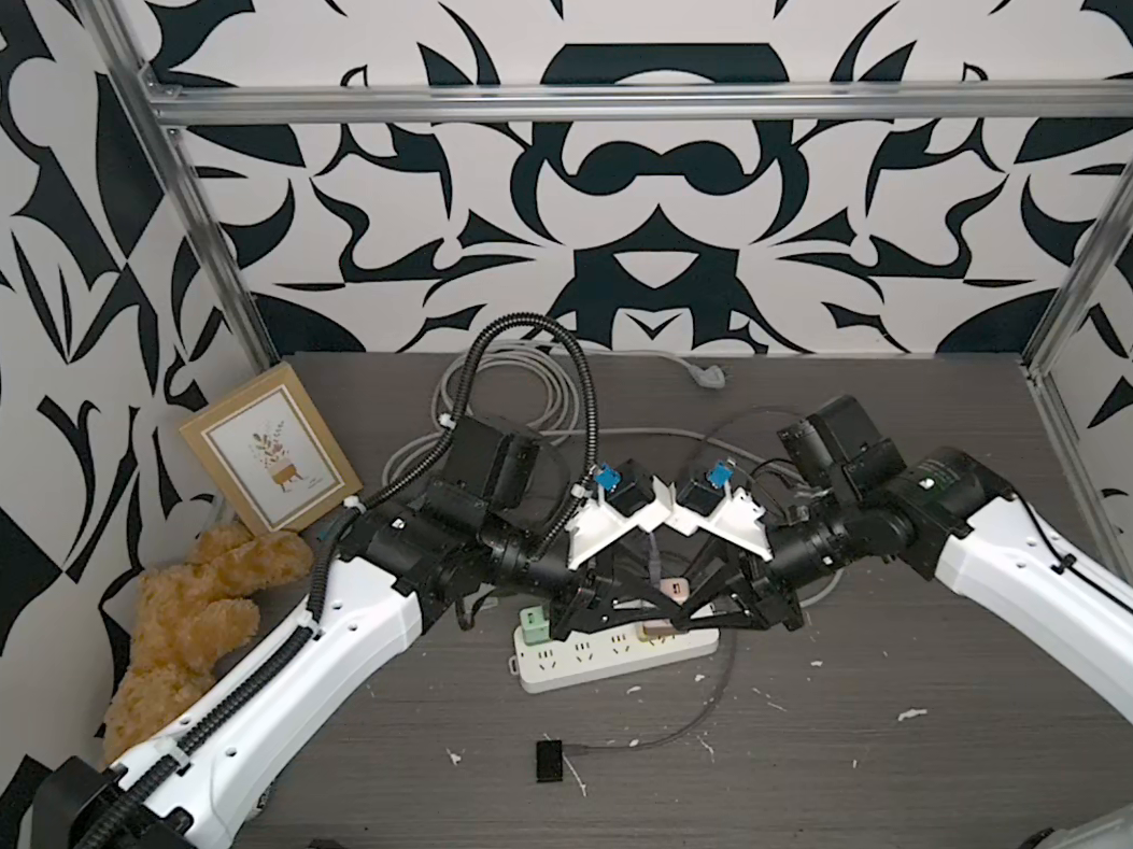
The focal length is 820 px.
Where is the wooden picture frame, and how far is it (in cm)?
(266, 447), 98.6 cm
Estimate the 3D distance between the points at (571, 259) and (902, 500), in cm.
70.6
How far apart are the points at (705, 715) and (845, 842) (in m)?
0.18
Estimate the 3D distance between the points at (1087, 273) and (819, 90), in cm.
47.5
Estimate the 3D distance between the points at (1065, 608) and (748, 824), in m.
0.47
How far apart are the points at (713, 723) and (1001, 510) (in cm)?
46.4
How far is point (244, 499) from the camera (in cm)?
97.5
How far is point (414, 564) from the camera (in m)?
0.53
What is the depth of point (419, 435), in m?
1.11
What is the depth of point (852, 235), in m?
1.11
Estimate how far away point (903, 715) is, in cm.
89.1
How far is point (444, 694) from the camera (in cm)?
90.2
